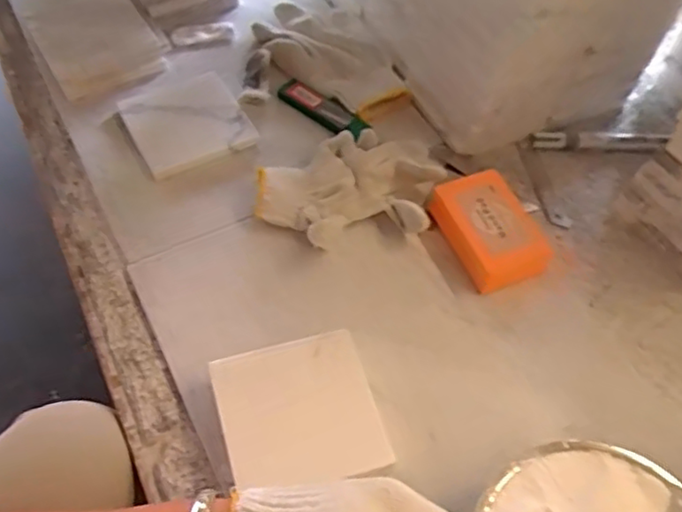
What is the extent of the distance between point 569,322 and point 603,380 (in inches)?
1.97

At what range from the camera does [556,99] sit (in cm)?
61.9

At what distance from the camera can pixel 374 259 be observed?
1.772ft

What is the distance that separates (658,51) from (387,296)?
37.5 centimetres

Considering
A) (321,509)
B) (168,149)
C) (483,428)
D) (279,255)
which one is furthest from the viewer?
(168,149)

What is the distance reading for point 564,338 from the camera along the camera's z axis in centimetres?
50.9

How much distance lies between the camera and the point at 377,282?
52.4cm

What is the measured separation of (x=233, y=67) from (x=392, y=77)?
15.8cm

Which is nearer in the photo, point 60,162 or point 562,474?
point 562,474

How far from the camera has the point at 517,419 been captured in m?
0.473

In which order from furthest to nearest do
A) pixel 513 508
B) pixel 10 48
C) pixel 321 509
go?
pixel 10 48 > pixel 513 508 > pixel 321 509

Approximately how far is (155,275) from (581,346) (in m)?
0.337

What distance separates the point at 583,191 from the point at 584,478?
11.57 inches

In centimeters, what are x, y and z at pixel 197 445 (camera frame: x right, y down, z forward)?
(-10.1, 13.3, 45.9)

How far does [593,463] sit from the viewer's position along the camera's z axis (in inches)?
16.25

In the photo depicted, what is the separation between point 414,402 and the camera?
464 millimetres

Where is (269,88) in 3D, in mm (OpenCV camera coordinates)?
(-70, -163, 651)

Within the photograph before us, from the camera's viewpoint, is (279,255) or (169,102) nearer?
(279,255)

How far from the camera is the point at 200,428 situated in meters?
0.471

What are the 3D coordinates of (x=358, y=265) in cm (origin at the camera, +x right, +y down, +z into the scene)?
(1.4, 0.8, 53.4)

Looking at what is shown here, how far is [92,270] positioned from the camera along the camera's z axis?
54.1 centimetres

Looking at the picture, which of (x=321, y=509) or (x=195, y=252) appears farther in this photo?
(x=195, y=252)

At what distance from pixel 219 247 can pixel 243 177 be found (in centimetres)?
7.3
